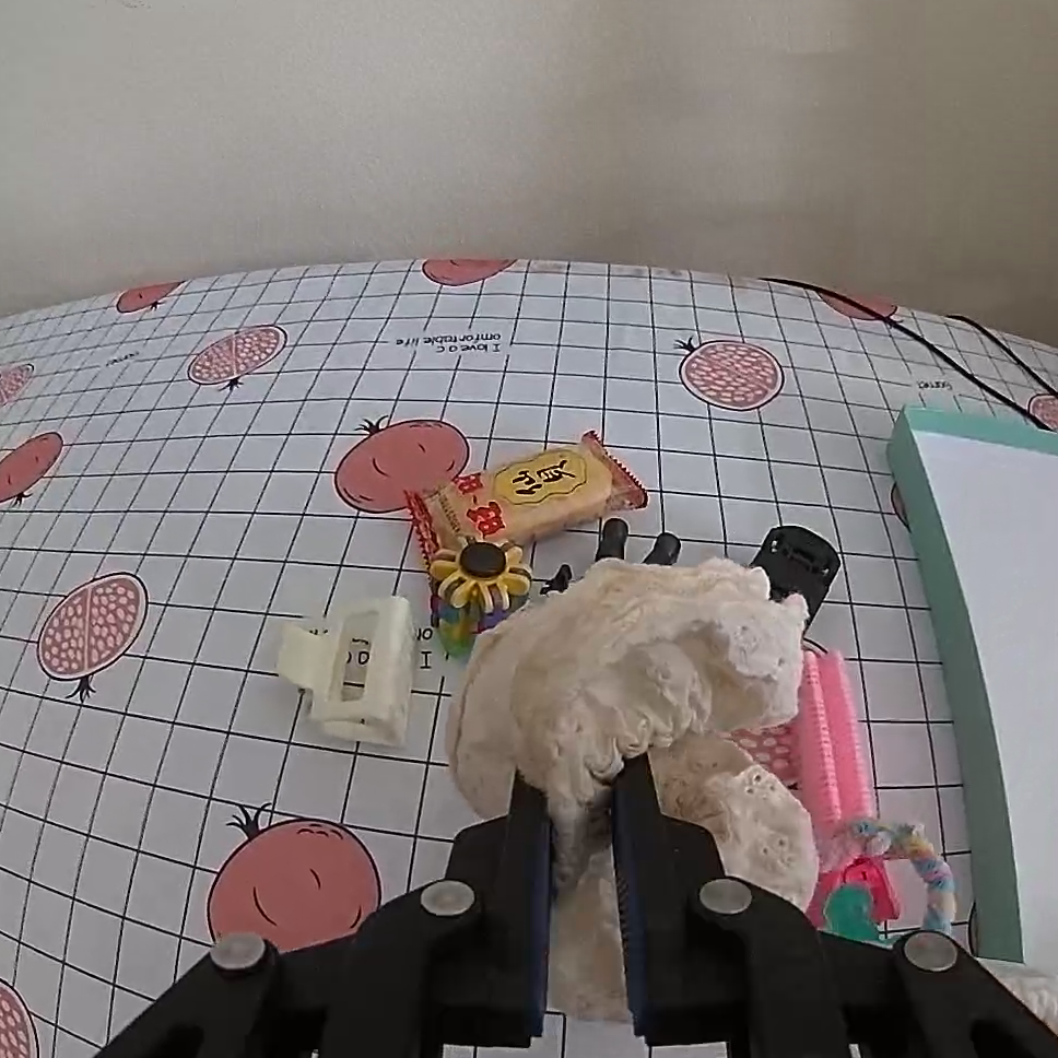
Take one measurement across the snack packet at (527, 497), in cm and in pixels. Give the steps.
Physical size: about 9.9 cm
Opposite edges: (416, 532), (623, 467)
Size in pixels = sqrt((623 - 416)^2 + (532 - 467)^2) = 217 px
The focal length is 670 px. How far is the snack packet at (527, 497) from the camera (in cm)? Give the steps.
Distance = focal length * physical size / size in pixels = 670 * 9.9 / 217 = 30.6 cm
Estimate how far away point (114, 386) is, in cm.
38.6
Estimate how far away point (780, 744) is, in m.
0.25
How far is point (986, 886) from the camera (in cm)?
20.6
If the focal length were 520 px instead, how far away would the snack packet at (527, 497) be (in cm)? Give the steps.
Distance = focal length * physical size / size in pixels = 520 * 9.9 / 217 = 23.7 cm
